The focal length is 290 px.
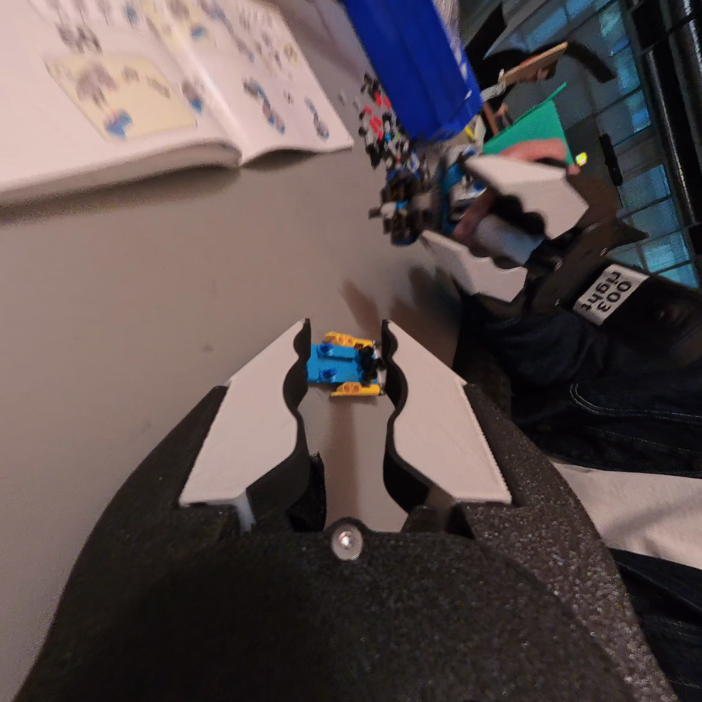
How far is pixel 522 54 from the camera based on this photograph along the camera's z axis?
207.6cm

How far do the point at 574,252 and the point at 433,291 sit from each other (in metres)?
0.177

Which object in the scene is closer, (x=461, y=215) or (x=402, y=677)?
(x=402, y=677)

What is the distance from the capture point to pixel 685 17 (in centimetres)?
345.3

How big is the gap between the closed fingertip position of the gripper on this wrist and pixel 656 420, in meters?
0.336

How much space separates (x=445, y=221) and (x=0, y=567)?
214 mm

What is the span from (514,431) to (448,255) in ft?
0.391

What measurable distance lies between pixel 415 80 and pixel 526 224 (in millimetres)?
390

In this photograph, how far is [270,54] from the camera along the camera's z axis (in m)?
0.242

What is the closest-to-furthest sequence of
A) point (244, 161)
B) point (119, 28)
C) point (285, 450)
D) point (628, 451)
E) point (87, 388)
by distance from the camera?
point (285, 450), point (87, 388), point (119, 28), point (244, 161), point (628, 451)

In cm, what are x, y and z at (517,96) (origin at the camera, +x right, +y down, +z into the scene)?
(271.4, -415.9, 481.1)

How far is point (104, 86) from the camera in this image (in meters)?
0.115

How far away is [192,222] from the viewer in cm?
15.0

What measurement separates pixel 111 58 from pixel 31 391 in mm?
133

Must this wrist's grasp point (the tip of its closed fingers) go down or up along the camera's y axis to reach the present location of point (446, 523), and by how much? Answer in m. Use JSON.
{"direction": "down", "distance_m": 0.053}

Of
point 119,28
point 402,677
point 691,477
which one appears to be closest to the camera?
point 402,677

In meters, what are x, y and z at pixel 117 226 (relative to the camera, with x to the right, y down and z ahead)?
(-0.098, -0.052, 0.124)

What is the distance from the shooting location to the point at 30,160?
0.098m

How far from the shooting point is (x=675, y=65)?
378.1 cm

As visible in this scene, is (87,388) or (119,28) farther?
(119,28)

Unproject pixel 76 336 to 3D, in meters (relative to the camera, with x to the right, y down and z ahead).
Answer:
(-0.097, -0.005, 0.104)

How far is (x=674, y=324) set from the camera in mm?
173

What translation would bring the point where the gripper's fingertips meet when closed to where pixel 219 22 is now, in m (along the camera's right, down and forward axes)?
(-0.084, -0.196, 0.036)

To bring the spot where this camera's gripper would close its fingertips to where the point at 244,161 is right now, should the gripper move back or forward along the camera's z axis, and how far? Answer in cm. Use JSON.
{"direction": "forward", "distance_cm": 3.2}

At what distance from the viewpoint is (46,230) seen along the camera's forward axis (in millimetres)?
106

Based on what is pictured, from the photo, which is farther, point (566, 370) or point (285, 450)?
point (566, 370)

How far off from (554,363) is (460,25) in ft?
21.405
